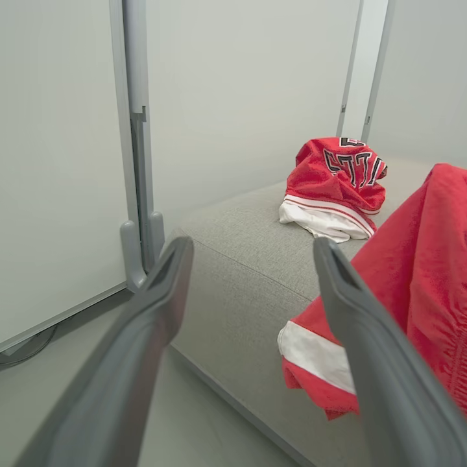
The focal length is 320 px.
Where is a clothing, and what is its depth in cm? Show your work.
Location: (334, 196)
Opposite edges: (290, 175), (383, 201)
Apparent size = √((383 − 290)² + (201 − 175)²) = 97 px
Physical size ≈ 15.7 cm
Depth = focal length × physical size ÷ apparent size = 320 × 15.7 ÷ 97 = 51.8 cm
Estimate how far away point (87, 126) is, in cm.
61.4
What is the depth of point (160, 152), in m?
0.770
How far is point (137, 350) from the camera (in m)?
0.066
